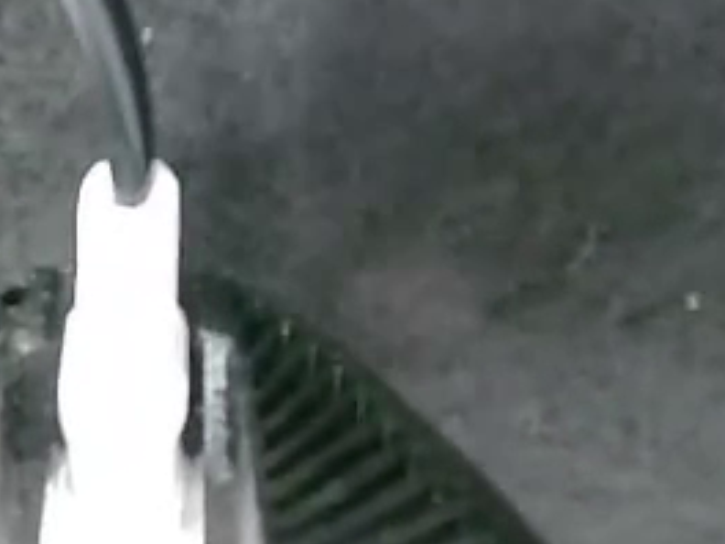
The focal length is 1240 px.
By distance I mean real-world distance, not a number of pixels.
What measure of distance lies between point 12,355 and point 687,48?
66 millimetres

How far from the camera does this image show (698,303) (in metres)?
0.135

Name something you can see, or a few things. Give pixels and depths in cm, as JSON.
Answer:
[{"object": "plug", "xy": [124, 446], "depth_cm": 11.4}]

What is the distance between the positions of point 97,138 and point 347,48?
2.7 cm

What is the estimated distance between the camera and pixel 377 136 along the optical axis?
4.75 inches

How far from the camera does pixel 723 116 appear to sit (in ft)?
0.391

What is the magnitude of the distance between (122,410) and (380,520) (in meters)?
0.027

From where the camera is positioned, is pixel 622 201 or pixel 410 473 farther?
pixel 622 201

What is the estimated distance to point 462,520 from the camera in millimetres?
99

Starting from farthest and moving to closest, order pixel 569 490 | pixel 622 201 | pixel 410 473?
pixel 569 490
pixel 622 201
pixel 410 473

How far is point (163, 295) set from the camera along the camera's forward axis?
0.113m

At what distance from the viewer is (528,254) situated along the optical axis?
13.1 centimetres

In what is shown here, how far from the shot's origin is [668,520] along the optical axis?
15.8 centimetres

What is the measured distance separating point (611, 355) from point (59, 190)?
0.201 feet

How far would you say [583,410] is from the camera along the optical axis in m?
0.146

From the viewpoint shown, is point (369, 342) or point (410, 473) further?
point (369, 342)

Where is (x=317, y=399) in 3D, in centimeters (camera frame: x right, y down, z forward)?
(-0.4, 1.1, 11.2)

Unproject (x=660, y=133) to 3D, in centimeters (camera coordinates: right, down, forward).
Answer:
(2.8, -1.3, 12.0)
